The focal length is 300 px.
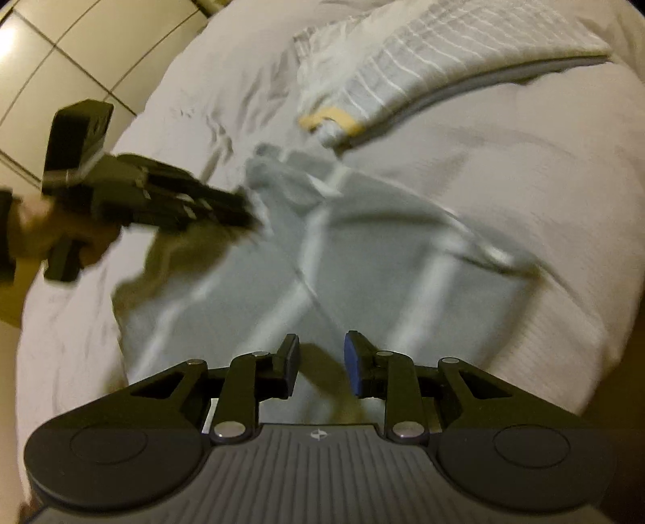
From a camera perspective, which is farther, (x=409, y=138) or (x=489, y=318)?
(x=409, y=138)

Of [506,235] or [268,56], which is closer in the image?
[506,235]

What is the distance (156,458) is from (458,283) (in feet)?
0.50

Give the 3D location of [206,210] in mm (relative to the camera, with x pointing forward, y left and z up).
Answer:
(246, 105, 58)

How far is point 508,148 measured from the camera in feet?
0.50

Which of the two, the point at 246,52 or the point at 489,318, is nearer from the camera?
the point at 489,318

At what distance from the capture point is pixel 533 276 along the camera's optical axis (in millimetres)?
138

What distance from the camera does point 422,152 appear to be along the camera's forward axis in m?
0.19

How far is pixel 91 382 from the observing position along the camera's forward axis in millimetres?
331

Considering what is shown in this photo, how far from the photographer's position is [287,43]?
0.33 metres

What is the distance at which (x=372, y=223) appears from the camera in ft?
0.60

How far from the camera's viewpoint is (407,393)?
0.07 meters

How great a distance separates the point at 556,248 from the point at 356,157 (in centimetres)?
15.6

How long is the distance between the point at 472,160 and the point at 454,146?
18 millimetres

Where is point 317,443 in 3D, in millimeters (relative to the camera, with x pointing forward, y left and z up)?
(53, 2, -33)

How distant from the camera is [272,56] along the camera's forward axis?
34.3 centimetres

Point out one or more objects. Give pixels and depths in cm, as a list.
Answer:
- bed (463, 141): 17.2 cm

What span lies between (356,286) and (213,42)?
0.66 meters
